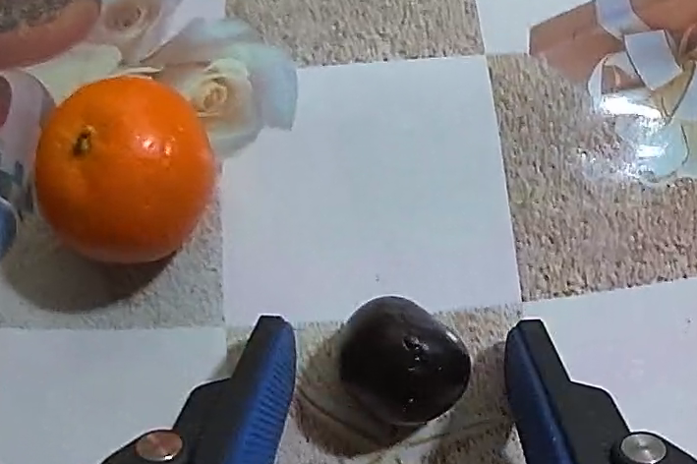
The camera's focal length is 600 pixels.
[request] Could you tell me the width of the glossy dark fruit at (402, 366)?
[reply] The glossy dark fruit at (402, 366): about 2.6 cm.
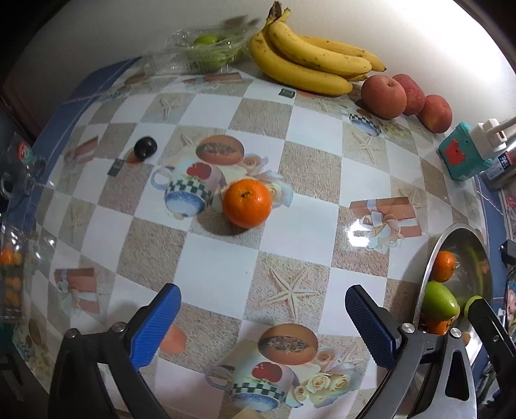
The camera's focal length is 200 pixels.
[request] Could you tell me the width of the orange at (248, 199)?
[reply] The orange at (248, 199): about 3.8 cm.
